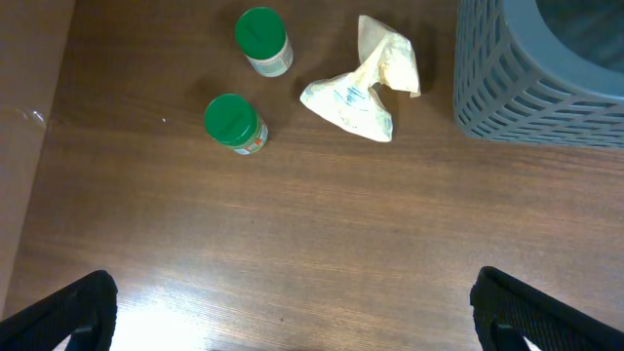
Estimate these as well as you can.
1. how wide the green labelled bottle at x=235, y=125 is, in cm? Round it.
6 cm
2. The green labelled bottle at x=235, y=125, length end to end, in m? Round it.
0.09 m
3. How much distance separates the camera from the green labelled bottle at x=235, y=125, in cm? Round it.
41 cm
